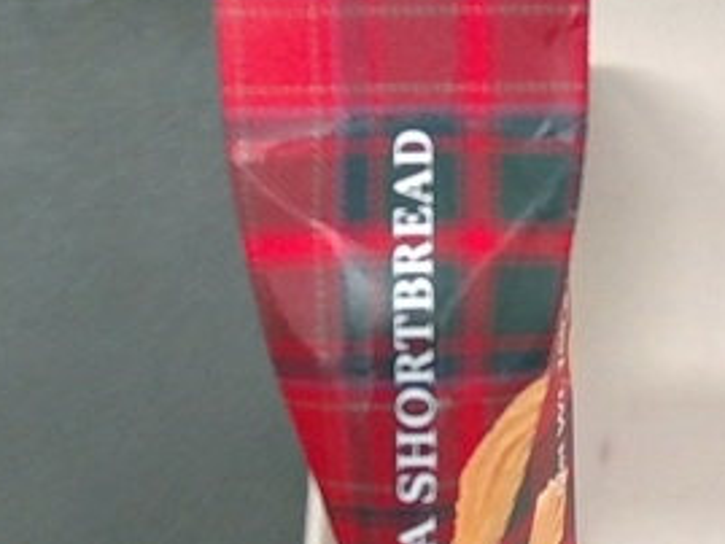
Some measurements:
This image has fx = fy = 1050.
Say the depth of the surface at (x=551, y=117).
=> About 0.104 meters.
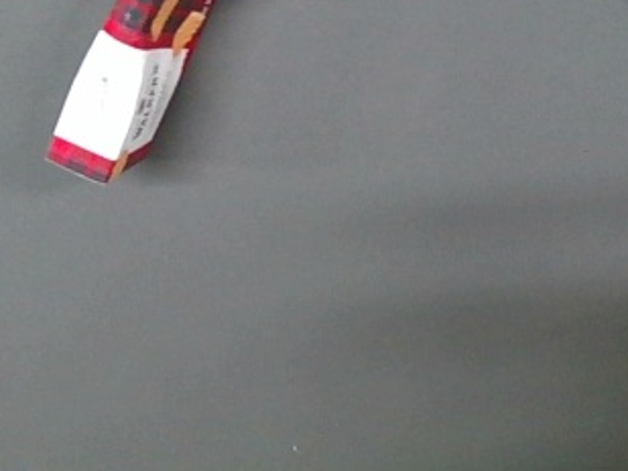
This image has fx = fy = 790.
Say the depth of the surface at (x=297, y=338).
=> About 0.645 meters.
